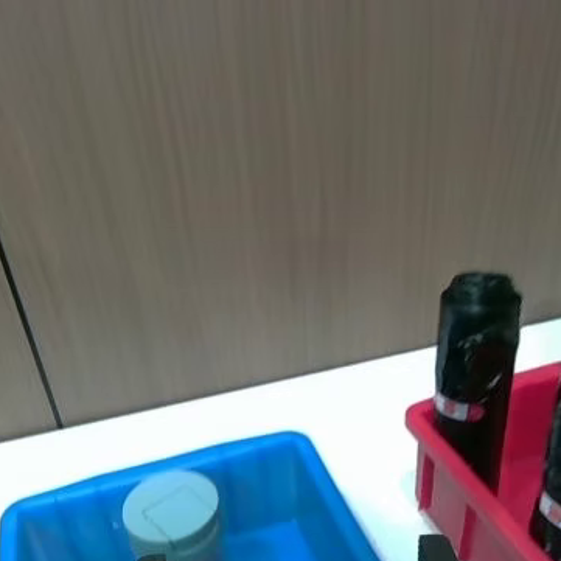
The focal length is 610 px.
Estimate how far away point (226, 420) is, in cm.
49.6
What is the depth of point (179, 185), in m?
0.429
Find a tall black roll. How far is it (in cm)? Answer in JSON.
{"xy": [480, 302], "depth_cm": 30.7}
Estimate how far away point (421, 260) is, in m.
0.519
